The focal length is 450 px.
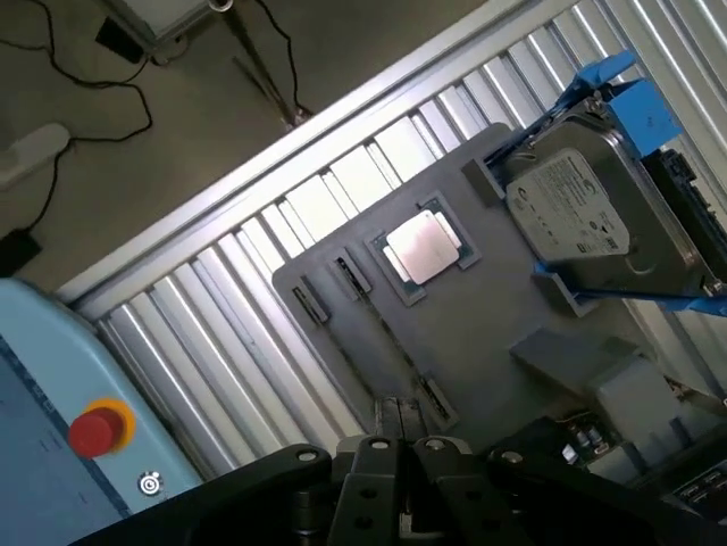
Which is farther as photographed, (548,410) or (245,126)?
(245,126)

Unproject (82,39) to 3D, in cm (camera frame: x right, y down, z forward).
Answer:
(-74.9, -63.8, 118.1)

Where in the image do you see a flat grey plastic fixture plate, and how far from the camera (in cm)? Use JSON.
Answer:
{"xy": [489, 300], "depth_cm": 32.8}

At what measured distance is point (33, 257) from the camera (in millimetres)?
1198

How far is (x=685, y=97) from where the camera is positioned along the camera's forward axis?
1.091ft

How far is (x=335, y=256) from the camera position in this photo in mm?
307

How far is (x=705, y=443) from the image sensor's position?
0.324 meters

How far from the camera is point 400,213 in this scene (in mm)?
327

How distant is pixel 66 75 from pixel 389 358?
133.3 centimetres

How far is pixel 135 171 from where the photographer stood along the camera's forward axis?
46.87 inches

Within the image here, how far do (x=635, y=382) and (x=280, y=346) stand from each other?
23.7cm

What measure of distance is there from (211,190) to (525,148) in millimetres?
223

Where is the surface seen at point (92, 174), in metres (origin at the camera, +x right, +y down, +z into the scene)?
(-0.727, -0.279, 1.193)

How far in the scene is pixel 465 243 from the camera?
0.318 metres

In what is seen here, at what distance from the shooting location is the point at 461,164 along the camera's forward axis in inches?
12.85

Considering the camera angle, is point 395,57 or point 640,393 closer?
point 640,393

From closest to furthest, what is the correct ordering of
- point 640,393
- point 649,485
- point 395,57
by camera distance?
1. point 640,393
2. point 649,485
3. point 395,57

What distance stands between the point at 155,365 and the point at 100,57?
119.6 centimetres

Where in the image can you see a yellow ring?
(126, 427)
